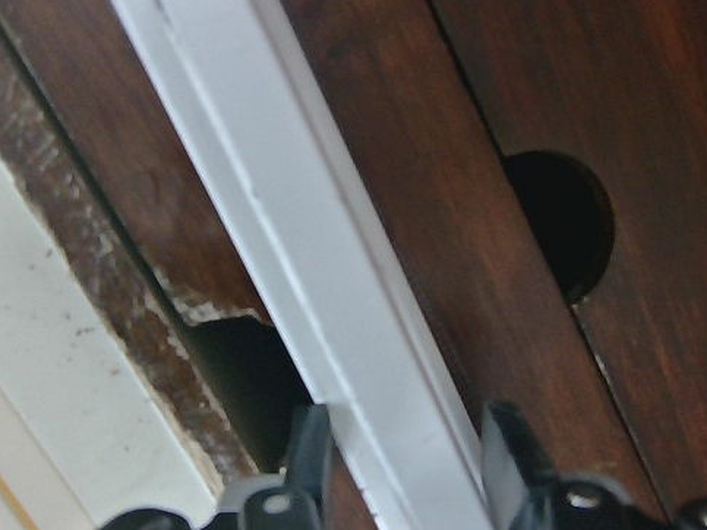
Q: Camera-to-surface at [169, 28] range (inches)? Digits only.
A: 4.9
Q: Find the depth of the surface at [176, 507]. [inches] Digits only.
A: 6.4
Q: Please tell me whether the surface at [619, 495] or the surface at [309, 15] is farther from the camera.
A: surface at [309, 15]
Q: Camera-to-surface at [466, 486] range (inches)? Digits only.
A: 5.5
Q: Range to the surface at [362, 425] (inches)? Digits only.
A: 5.4
Q: Estimate how far the surface at [176, 507] lies from the surface at [309, 15] in the physical scene. [inches] Digits only.
A: 4.5
Q: Tell me the distance from the viewpoint to the surface at [292, 371]. [inches] Digits only.
A: 6.3
